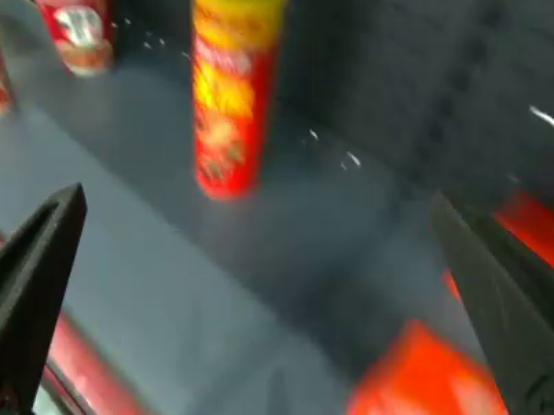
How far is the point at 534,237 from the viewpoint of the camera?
350 mm

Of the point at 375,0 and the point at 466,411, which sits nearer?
the point at 466,411

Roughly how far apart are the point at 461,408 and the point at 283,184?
0.918ft

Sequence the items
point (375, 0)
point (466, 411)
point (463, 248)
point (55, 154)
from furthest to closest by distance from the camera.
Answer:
point (55, 154), point (375, 0), point (466, 411), point (463, 248)

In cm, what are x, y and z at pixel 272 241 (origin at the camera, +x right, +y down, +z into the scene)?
(-0.5, 3.3, 44.0)

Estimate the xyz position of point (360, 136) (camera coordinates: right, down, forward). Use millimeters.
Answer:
(79, -68, 448)

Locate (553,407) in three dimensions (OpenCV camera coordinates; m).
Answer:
(0.046, 0.033, 0.080)

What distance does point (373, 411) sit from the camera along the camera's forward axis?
0.995 feet

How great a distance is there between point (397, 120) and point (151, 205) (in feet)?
0.806

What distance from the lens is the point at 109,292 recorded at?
1.256 ft

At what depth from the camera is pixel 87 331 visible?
14.17 inches

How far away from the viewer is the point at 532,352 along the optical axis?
0.278 ft

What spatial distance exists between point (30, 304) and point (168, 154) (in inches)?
16.63

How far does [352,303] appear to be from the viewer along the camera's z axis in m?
0.409

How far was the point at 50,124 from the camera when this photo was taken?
50.4cm

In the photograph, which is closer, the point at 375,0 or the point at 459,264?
the point at 459,264

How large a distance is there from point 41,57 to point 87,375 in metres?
0.436

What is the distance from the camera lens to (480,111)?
0.360 m

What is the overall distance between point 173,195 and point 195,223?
42 millimetres

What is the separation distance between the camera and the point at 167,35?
56.2 centimetres

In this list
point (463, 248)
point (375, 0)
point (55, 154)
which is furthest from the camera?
point (55, 154)

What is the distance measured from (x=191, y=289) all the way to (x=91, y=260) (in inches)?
3.84
